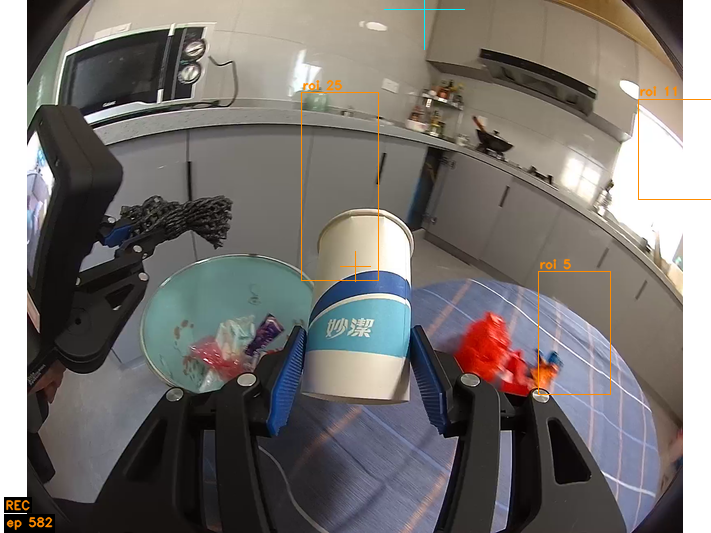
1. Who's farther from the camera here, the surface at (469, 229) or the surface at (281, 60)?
the surface at (469, 229)
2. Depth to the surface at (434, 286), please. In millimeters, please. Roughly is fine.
341 millimeters
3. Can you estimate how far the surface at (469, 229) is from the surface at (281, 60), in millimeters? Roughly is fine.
1619 millimeters
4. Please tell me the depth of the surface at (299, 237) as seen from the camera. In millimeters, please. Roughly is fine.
942 millimeters
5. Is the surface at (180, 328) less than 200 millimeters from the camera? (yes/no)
no
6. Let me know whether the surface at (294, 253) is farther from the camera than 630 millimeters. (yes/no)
yes
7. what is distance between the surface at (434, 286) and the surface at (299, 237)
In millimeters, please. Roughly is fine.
697 millimeters
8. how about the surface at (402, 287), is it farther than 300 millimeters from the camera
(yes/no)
no
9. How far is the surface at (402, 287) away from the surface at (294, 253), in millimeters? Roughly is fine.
888 millimeters
